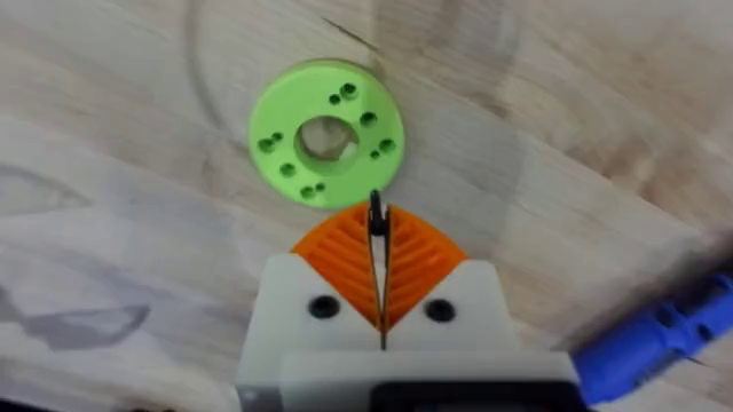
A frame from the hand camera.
- I'm trying to figure out if the small dark screw @ [324, 307] or the green disc @ [326, 87] is closer to the camera. Which?
- The small dark screw sits closer.
- Determine whether the green disc @ [326, 87] is narrower than 0.04 meters. Return a boolean.
- False
